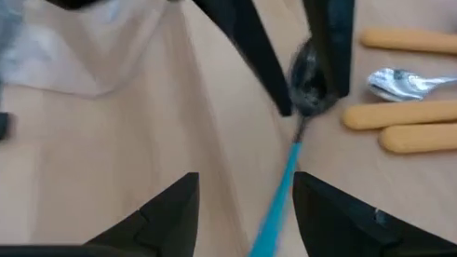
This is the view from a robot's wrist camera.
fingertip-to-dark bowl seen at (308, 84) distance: 126 millimeters
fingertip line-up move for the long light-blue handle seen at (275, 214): 25 millimeters to the right, 55 millimeters down
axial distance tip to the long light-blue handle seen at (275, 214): 57 millimeters
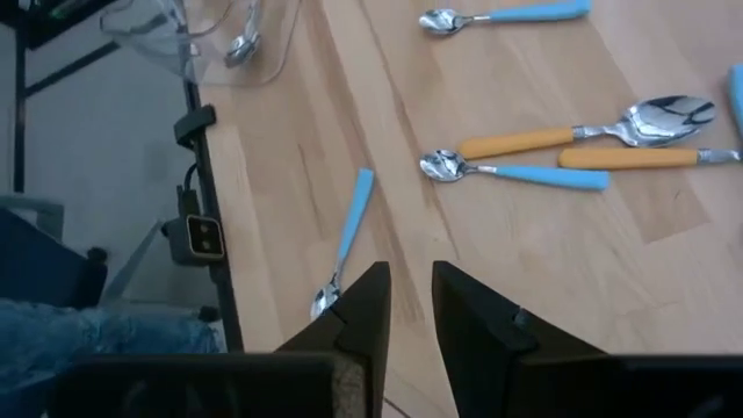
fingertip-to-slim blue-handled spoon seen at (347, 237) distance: 257 millimeters
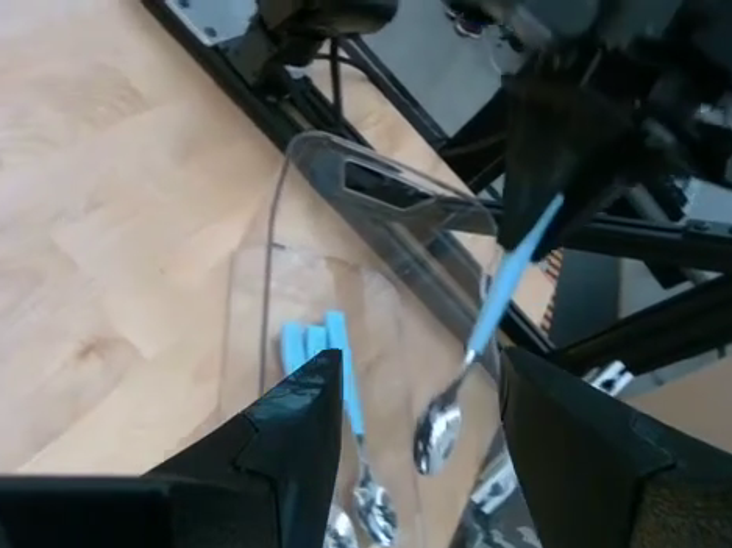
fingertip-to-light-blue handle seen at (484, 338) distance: 159 millimeters
